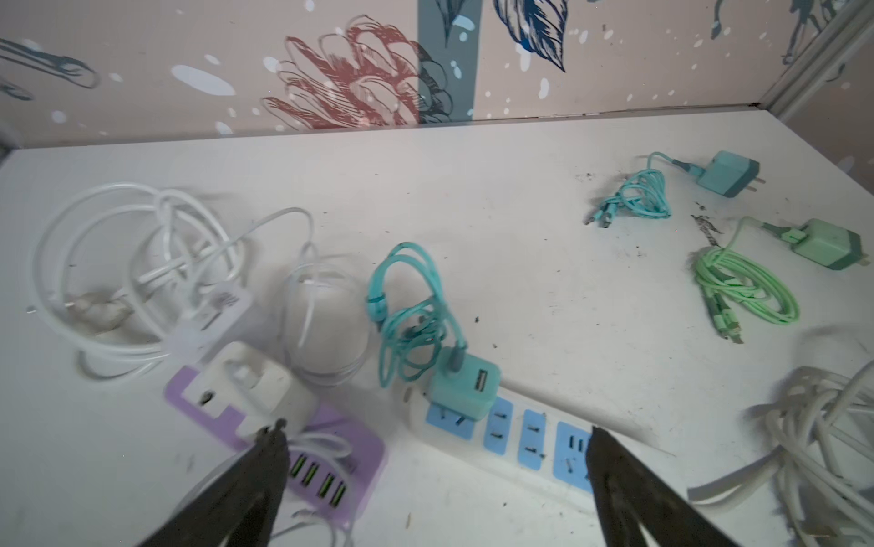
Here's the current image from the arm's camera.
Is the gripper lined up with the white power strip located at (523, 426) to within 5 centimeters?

No.

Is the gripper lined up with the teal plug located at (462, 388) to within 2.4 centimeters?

No.

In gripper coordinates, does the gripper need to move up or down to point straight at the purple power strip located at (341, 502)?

Move down.

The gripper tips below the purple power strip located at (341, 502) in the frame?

No.

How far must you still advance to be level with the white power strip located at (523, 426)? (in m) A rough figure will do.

Estimated 0.08 meters.

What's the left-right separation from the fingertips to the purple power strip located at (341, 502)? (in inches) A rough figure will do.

My estimate is 2 inches to the left.

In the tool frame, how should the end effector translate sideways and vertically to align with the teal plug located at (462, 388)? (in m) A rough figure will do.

The gripper should go 0.02 meters to the right and 0.05 meters down.

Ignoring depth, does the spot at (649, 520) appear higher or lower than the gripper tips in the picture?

The spot at (649, 520) is lower in the picture.

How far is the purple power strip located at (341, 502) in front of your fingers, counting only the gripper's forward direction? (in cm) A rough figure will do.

Approximately 4 centimeters.

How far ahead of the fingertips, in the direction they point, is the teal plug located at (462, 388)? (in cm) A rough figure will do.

About 7 centimeters along the axis.

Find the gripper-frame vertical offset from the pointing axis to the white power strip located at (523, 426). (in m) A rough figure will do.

Move 0.10 meters down.

